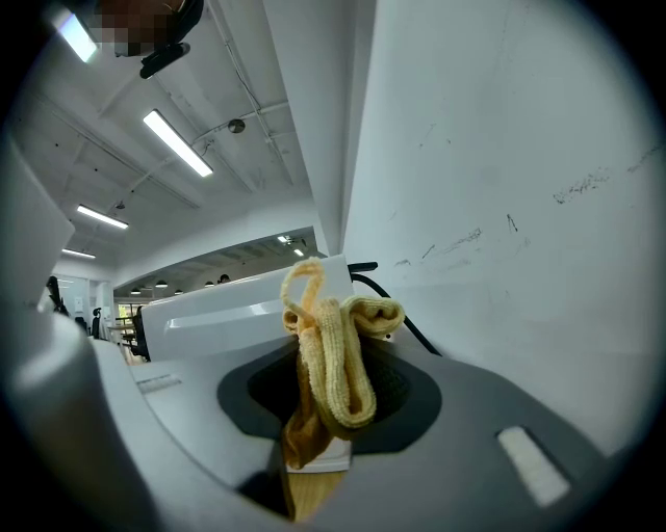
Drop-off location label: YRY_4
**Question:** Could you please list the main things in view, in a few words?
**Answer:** Yellow cloth, black cable, white wall, ceiling lights

**Question:** how much farther is pixel x=264, y=153 compared to the cloth seen at x=338, y=357
No need to be exact.
**Answer:** 83 inches

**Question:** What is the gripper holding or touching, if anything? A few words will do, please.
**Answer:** A folded yellow cloth

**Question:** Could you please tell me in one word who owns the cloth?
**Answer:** Unknown

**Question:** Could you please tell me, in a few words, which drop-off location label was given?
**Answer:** Location YRY_4

